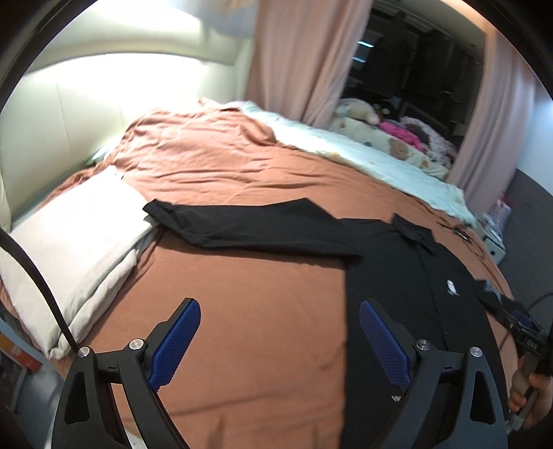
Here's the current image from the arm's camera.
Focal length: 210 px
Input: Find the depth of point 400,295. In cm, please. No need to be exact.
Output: Looks like 36 cm.
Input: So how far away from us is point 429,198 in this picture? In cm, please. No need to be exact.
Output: Somewhere near 90 cm.
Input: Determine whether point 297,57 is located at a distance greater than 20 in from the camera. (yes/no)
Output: yes
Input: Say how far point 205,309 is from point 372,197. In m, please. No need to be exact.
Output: Around 0.70 m, point to point.
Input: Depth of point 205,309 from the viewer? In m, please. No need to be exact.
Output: It's roughly 0.26 m from the lens.
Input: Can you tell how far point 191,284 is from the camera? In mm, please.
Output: 287 mm.
